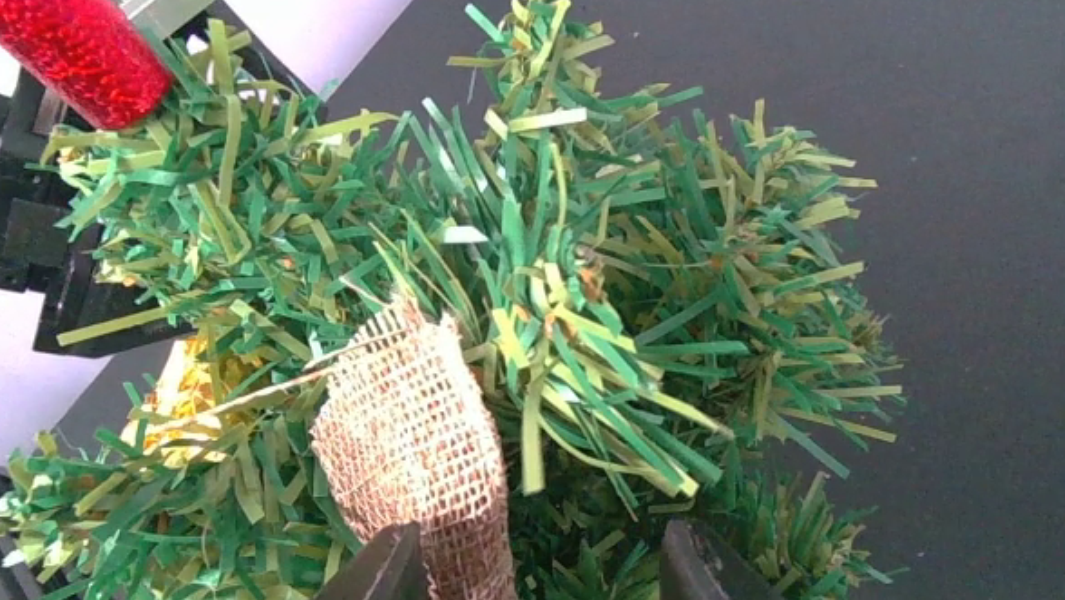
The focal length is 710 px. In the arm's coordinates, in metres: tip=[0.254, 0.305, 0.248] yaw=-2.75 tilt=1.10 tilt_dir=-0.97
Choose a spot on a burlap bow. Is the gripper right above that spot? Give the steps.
Burlap bow: at (419, 455)
Where the gripper would land: (543, 559)
Gap right in the picture ≈ -0.011 m
Gap up in the picture ≈ 0.010 m
Picture right, in the arm's axes = (cos(yaw), sin(yaw)) = (cos(-2.75), sin(-2.75)) = (-0.924, -0.382)
Picture up, in the arm's axes = (-sin(yaw), cos(yaw)) = (0.382, -0.924)
Move = gap right × picture right + gap up × picture up = -0.011 × (-0.924, -0.382) + 0.010 × (0.382, -0.924) = (0.014, -0.005) m
Goal = tip + move = (0.254, 0.305) + (0.014, -0.005) = (0.268, 0.300) m
Distance to move = √(0.014² + (-0.005)²) = 0.015 m
Lined up (within 0.02 m)? 0.015 < 0.02, so yes
